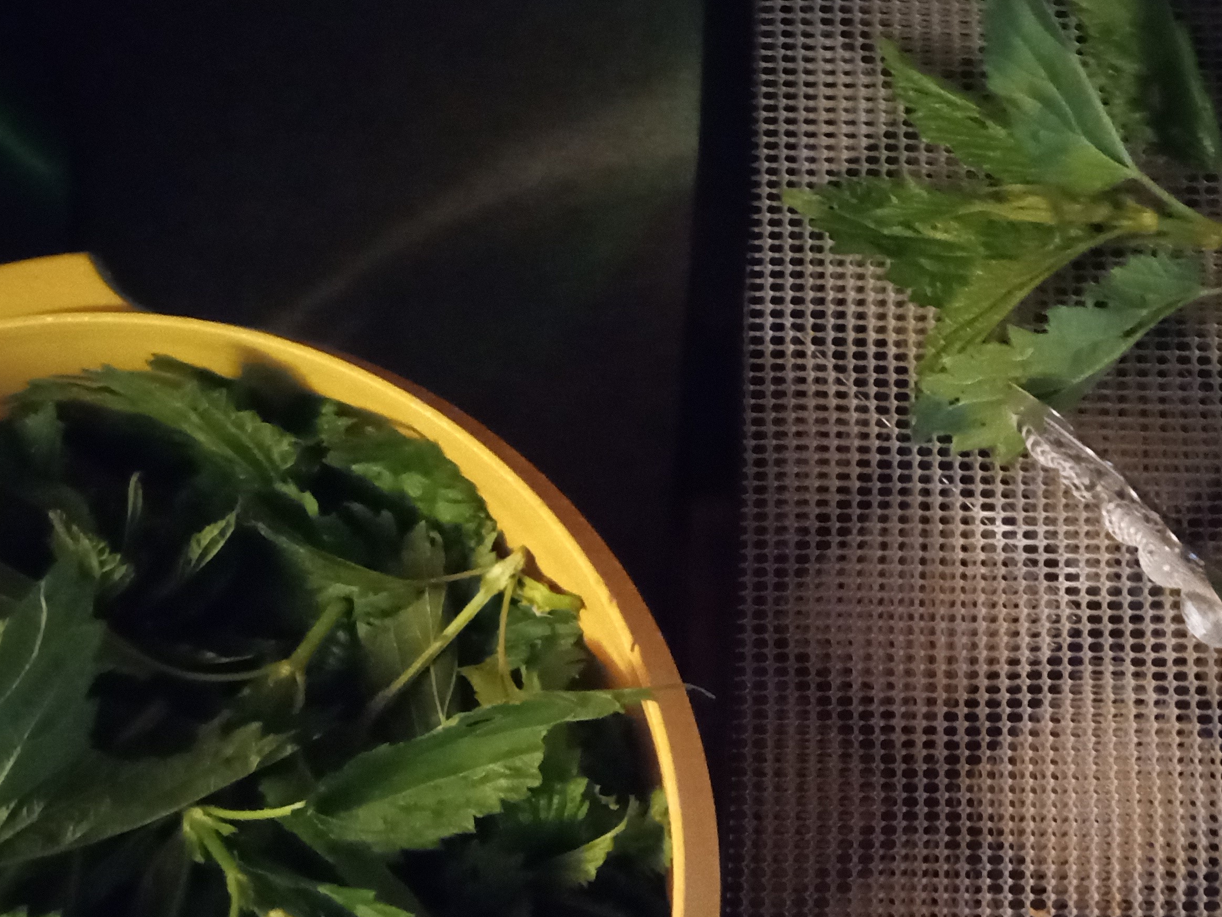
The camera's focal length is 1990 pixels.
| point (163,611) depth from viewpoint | 48.0 centimetres. |
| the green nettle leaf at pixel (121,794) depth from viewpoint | 43.4 centimetres. |
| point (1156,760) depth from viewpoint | 53.5 centimetres. |
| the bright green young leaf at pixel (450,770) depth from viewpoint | 43.6 centimetres. |
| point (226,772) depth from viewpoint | 43.8 centimetres. |
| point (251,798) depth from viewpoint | 45.6 centimetres. |
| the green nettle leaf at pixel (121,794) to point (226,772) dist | 2.2 centimetres. |
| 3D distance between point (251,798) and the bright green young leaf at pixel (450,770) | 5.4 centimetres. |
